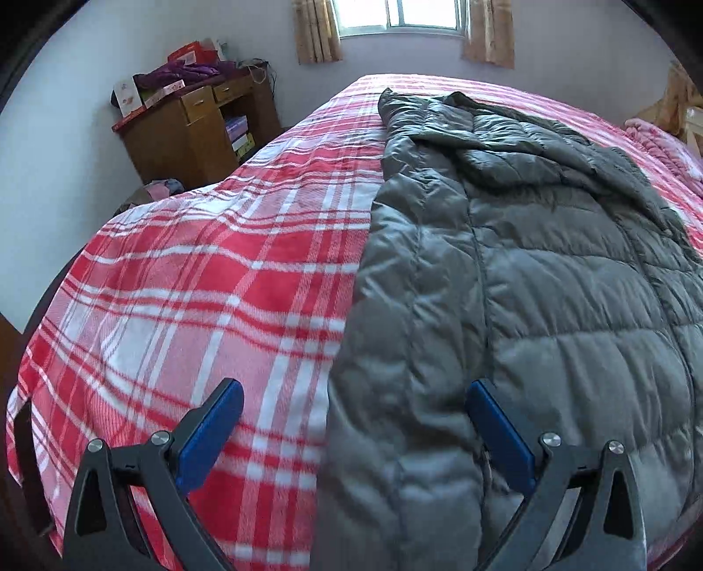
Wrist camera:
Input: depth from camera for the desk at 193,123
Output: The desk at 193,123 is at a depth of 100.1 centimetres.
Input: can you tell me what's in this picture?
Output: a robot's gripper with blue pads is over a bed with a checked red and white cover and a puffy grey garment laid out on it, with a wooden desk and a window in the background.
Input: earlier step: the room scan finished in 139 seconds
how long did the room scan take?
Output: the room scan took 139 seconds.
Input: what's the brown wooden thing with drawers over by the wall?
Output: a desk
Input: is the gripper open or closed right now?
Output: it's open.
